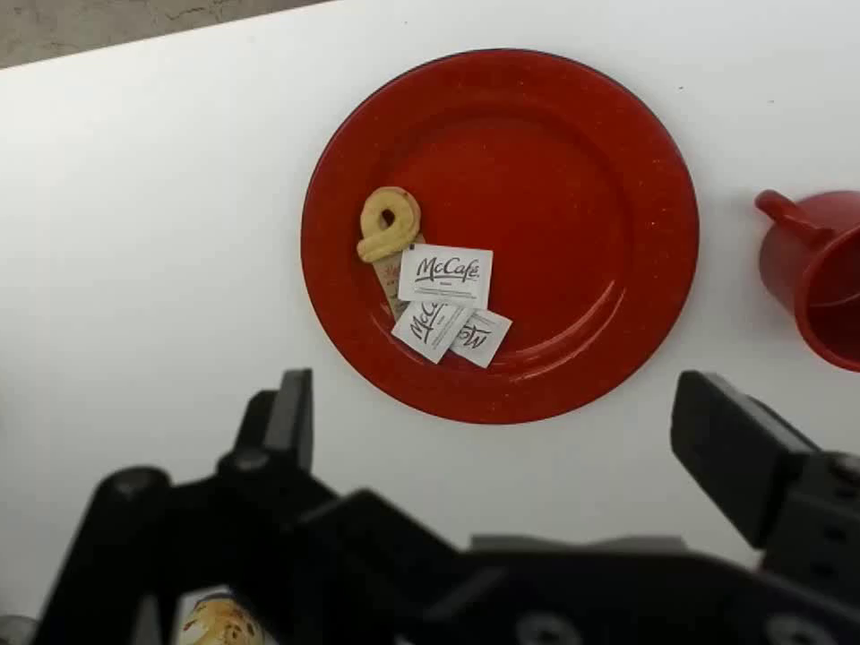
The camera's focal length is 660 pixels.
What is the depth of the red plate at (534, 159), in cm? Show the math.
True size: about 26.2 cm
Edge pixels: (301, 236), (697, 236)
Apparent size = 697 - 301 = 396 px
Distance = focal length * true size / apparent size = 660 * 26.2 / 396 = 43.7 cm
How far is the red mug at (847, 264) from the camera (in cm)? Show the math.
True size: about 10.3 cm
Edge pixels: (847, 192), (847, 368)
Apparent size = 368 - 192 = 176 px
Distance = focal length * true size / apparent size = 660 * 10.3 / 176 = 38.6 cm
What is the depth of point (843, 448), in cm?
46.3
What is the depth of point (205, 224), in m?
0.499
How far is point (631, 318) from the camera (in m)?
0.446
